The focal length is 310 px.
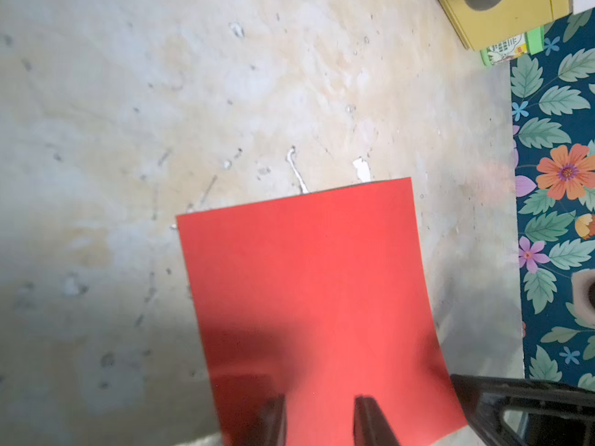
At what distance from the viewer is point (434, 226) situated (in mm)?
196

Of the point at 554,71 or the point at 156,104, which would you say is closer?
the point at 156,104

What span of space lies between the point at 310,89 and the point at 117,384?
0.10 metres

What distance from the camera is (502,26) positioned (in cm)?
25.2

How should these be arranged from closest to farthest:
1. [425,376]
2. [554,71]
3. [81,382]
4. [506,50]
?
[81,382] < [425,376] < [506,50] < [554,71]

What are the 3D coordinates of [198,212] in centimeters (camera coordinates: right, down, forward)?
(-2.5, -0.2, 8.2)

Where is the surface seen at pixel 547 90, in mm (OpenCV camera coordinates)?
(437, -216, 506)

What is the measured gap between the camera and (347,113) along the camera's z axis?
13.7cm

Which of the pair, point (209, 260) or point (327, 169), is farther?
point (327, 169)

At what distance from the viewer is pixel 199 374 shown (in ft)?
0.25

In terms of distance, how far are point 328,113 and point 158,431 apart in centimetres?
11.2

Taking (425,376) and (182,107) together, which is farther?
(425,376)

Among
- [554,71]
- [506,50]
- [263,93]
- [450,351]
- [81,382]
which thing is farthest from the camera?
[554,71]

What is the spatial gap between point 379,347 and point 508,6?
267 mm

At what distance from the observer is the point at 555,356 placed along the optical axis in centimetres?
48.9

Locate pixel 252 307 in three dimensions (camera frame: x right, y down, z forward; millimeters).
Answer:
(-12, 23, 89)

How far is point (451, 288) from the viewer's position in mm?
208

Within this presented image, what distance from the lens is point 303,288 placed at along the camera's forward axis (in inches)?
4.07

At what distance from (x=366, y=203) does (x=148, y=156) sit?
89 millimetres

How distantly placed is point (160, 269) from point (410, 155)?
154mm

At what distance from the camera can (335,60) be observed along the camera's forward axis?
13.3 centimetres

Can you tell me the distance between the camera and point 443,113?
0.752 feet

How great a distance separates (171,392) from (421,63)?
22.1 centimetres
